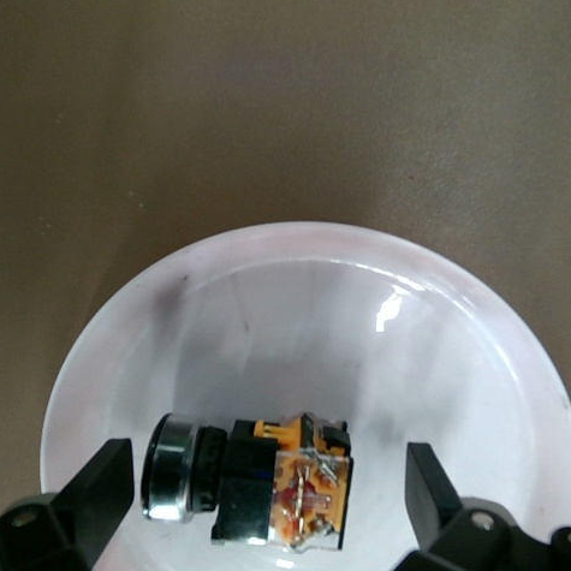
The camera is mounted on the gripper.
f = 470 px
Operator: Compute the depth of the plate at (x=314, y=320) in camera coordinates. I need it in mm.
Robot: The depth is 164 millimetres.
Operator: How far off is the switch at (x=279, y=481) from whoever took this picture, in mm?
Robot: It's roughly 147 millimetres from the lens.
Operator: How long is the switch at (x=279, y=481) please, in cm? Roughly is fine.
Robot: I'd put the switch at (x=279, y=481) at 7 centimetres.
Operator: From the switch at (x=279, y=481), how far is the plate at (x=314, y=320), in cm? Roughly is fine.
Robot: It comes to 5 centimetres.
